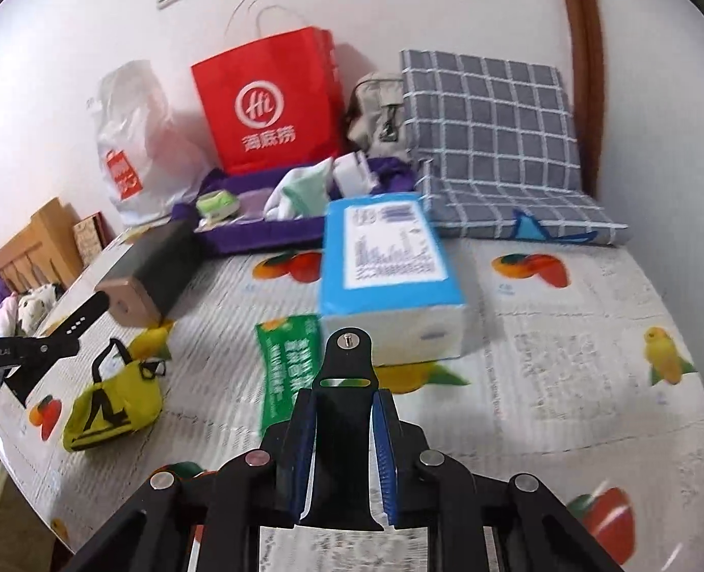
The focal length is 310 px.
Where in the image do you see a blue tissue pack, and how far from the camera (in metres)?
(384, 283), 0.193 metres

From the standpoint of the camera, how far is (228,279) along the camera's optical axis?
0.329 meters

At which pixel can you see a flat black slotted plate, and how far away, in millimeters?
(346, 364), 122 millimeters

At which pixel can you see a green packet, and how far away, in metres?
(287,374), 0.209 metres

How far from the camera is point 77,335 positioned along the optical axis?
0.190 m

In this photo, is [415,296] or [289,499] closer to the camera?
[289,499]

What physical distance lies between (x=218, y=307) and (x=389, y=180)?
0.855 ft

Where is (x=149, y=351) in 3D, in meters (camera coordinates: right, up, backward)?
(-0.199, -0.060, -0.257)

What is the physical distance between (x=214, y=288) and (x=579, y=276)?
1.262 feet

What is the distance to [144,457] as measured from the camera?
0.555 ft

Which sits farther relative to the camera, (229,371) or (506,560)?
(229,371)

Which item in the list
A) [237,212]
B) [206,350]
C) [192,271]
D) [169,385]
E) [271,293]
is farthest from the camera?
[237,212]

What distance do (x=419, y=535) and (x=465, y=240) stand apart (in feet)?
0.910

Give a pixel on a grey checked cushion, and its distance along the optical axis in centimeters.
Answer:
(491, 140), 38.0 centimeters

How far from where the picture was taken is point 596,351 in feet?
0.624

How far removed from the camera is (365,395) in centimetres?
10.8

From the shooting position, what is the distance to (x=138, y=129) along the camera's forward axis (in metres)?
0.400

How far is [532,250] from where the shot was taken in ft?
0.967

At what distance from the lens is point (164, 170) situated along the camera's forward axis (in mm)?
464

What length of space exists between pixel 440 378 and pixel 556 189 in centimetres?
37.0

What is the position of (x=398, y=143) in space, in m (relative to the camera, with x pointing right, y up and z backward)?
(0.072, 0.224, -0.452)
